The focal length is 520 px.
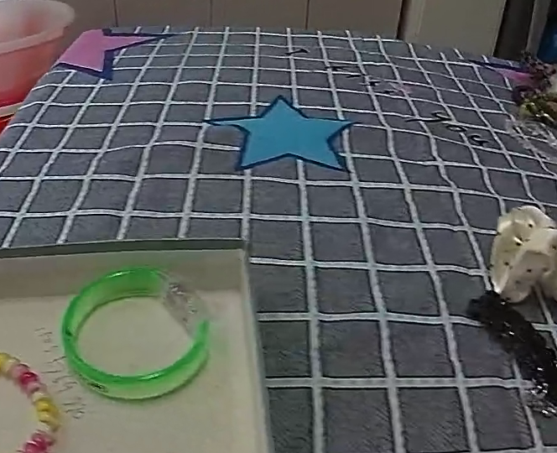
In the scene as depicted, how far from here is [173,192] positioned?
1.191ft

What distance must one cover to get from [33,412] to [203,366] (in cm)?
8.8

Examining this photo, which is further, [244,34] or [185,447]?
[244,34]

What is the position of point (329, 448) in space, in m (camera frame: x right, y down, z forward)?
(0.025, 0.101, 0.222)

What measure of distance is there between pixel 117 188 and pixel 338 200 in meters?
0.159

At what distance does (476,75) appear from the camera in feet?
2.011

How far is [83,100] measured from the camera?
0.477m

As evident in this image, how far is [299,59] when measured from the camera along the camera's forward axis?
22.80 inches

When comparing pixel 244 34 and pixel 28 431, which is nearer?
pixel 28 431

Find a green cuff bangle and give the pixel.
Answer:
(137, 344)

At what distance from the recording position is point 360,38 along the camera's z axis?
662 millimetres

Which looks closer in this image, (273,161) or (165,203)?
(165,203)

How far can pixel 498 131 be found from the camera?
493mm

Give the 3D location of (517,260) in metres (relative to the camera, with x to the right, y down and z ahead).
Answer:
(0.147, 0.016, 0.294)

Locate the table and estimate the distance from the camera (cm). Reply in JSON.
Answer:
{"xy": [364, 221], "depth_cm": 35.3}

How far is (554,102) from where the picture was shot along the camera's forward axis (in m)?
0.552

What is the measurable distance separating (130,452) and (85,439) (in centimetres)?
2.2

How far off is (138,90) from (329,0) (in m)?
1.193

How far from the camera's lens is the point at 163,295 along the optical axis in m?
0.277
